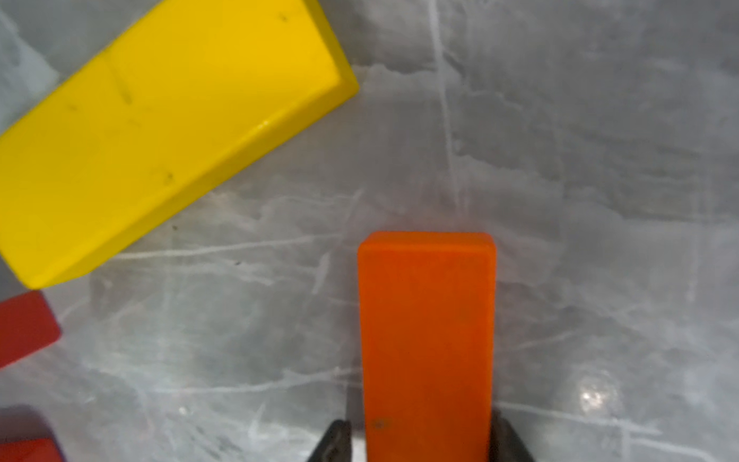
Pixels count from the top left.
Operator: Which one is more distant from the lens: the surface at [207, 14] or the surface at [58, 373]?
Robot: surface at [58, 373]
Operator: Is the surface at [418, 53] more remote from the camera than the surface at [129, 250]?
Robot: No.
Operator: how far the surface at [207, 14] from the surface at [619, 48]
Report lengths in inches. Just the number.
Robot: 3.3
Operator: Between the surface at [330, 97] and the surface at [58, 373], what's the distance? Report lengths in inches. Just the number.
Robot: 4.6
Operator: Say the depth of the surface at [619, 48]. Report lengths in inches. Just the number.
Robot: 2.8
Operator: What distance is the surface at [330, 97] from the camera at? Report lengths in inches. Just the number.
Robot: 2.9
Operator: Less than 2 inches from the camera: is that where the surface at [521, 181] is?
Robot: No.
